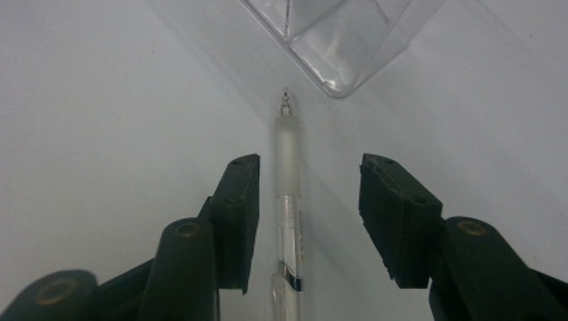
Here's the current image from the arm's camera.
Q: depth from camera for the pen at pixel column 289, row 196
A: 13.8 centimetres
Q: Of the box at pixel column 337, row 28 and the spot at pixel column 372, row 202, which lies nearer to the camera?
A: the spot at pixel column 372, row 202
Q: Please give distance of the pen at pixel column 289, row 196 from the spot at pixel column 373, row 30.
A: 10.2 centimetres
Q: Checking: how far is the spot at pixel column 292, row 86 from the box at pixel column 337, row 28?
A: 4.1 centimetres
